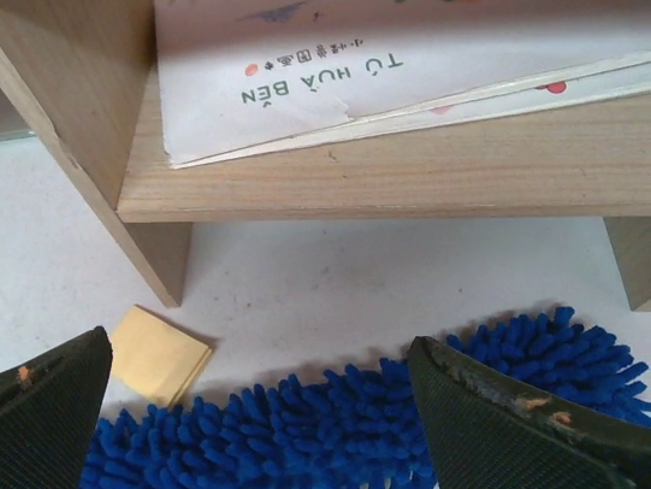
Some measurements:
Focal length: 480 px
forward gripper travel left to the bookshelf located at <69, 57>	12 centimeters
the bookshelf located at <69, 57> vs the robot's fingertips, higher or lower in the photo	Higher
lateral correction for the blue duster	Left
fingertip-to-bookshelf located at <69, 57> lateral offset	8 centimeters left
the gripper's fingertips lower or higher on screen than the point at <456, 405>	Higher
